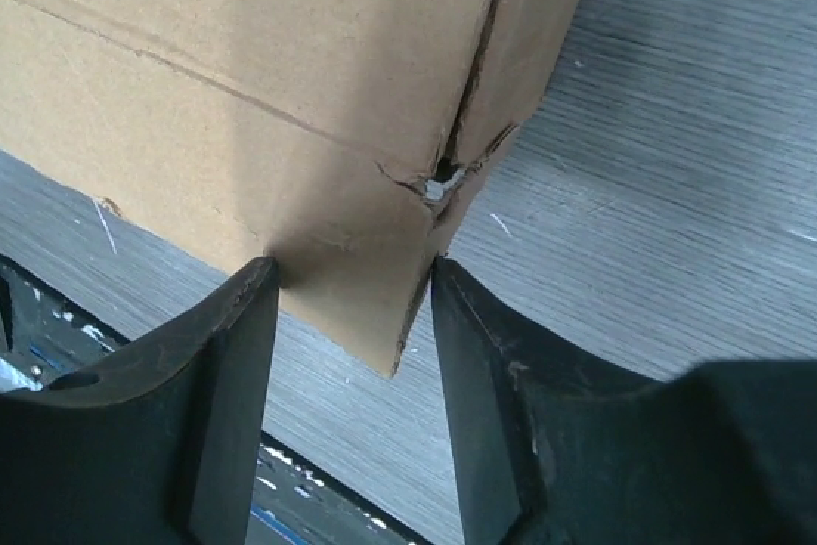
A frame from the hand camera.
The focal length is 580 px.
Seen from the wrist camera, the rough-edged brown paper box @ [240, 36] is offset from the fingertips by 2.3 cm left.
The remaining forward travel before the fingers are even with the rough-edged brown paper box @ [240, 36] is 2.3 cm.
